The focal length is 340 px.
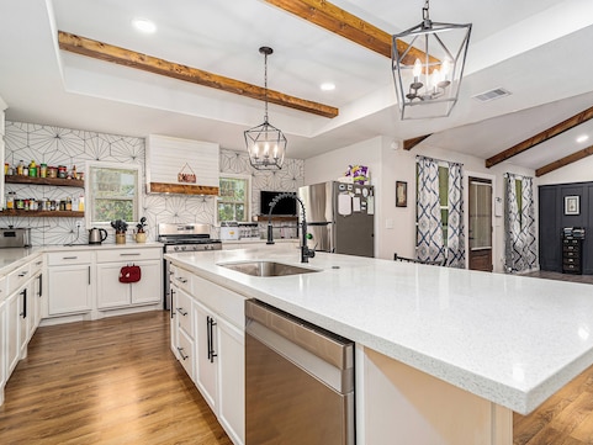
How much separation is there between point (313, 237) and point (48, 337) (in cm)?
313

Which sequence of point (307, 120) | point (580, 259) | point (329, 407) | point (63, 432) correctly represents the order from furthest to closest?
point (580, 259) > point (307, 120) > point (63, 432) > point (329, 407)

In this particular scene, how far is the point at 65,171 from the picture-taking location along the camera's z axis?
14.6 ft

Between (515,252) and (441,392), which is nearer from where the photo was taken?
(441,392)

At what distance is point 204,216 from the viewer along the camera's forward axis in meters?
5.42

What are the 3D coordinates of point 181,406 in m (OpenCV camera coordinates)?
(-0.71, 1.16, 2.22)

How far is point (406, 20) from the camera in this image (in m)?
2.60

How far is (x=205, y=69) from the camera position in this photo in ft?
11.3

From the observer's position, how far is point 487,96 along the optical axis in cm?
337

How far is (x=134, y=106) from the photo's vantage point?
3.74 m

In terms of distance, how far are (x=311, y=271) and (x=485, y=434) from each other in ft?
3.67

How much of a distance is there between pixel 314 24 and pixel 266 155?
1.22m

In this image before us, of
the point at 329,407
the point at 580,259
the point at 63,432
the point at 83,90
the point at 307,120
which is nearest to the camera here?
the point at 329,407

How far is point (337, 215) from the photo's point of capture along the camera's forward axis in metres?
4.52

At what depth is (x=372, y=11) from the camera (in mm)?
2499

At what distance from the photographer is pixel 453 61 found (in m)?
1.64

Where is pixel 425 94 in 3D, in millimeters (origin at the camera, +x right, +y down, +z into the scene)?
(705, -693, 1825)

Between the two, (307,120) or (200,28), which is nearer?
(200,28)

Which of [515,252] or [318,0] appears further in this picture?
[515,252]

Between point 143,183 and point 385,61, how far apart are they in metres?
3.61

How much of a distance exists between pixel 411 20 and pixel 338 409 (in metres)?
2.76

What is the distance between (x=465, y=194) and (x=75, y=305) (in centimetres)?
627

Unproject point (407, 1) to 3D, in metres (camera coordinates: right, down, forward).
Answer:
(0.78, -1.55, 2.37)
